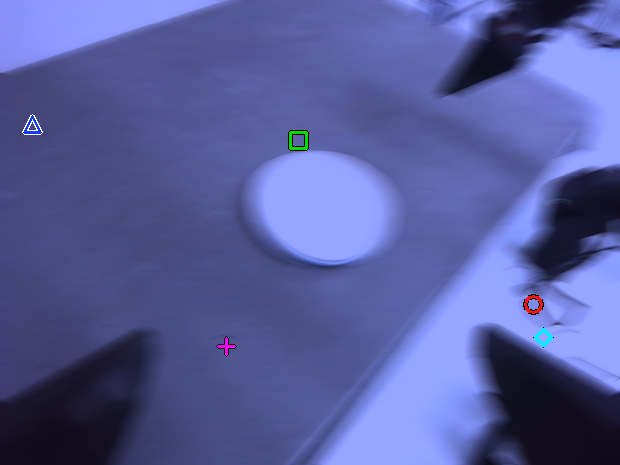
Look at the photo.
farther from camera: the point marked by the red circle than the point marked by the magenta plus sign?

Yes

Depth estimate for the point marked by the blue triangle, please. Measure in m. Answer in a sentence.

The distance from the camera to the point marked by the blue triangle is 0.682 m.

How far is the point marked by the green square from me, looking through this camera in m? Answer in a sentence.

The image puts the point marked by the green square at a depth of 0.742 m.

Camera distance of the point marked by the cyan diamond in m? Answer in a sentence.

The camera is separated from the point marked by the cyan diamond by 0.555 m.

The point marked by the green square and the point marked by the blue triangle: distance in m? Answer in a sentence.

The real-world distance between the point marked by the green square and the point marked by the blue triangle is approximately 0.413 m.

